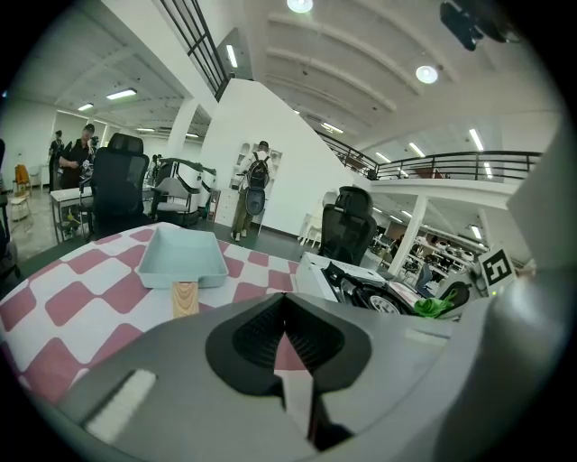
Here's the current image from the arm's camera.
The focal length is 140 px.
Input: How far away from the viewer does the stove at <361, 290> sit, in feet? Digits only.
Output: 0.8
Input: Not the pixel distance, the real one: how far is the stove at <361, 290> from the spot at pixel <368, 200>, in feet? Digits only.
Output: 2.3
Input: quick q: the spot at pixel <194, 131> under 20 ft from the cam?
Output: yes
Input: ok so the dustpan at <181, 257> and the spot at pixel <329, 110>, which one is further away from the camera in this shot
Output: spot at pixel <329, 110>
Input: How much is the distance from the spot at pixel <196, 171> to the dustpan at <181, 257>, in feet? Digits only.
Output: 7.2
Input: Order the spot at pixel <410, 234> and the spot at pixel <196, 171> by distance to the camera: which is closest?
Output: spot at pixel <196, 171>
Input: the spot at pixel <246, 120> or the spot at pixel <368, 200> nearer to camera
Output: spot at pixel <368, 200>
Input: Depth reading at the spot at pixel <281, 147>, in feet? Digits only.
Output: 9.3
